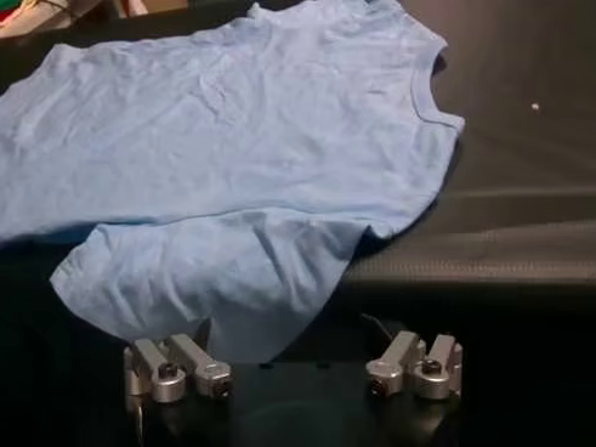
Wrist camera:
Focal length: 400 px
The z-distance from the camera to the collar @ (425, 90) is 37 cm.
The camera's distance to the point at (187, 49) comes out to 53 cm.
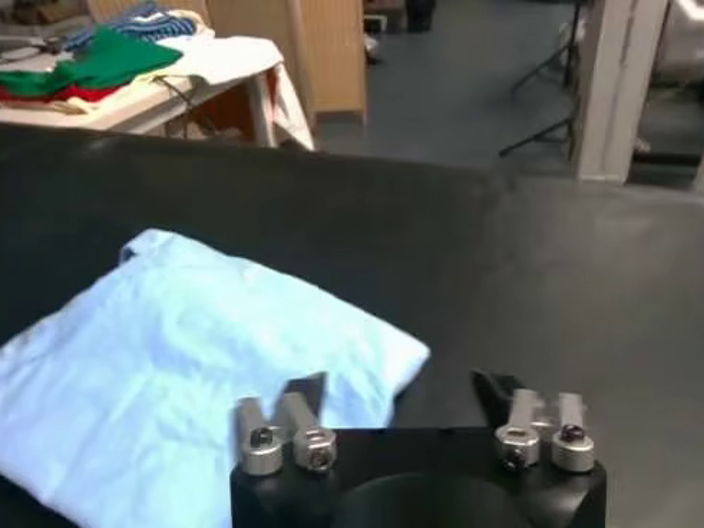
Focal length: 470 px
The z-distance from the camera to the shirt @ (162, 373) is 29 cm.
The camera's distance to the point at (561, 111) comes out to 274 cm.
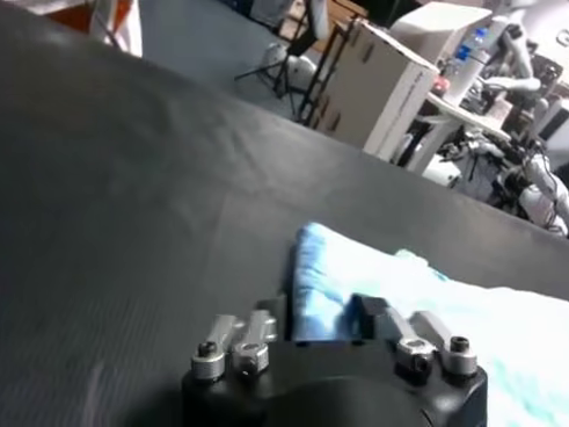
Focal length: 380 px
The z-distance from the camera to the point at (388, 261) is 28 cm.
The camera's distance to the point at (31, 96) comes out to 30 cm.
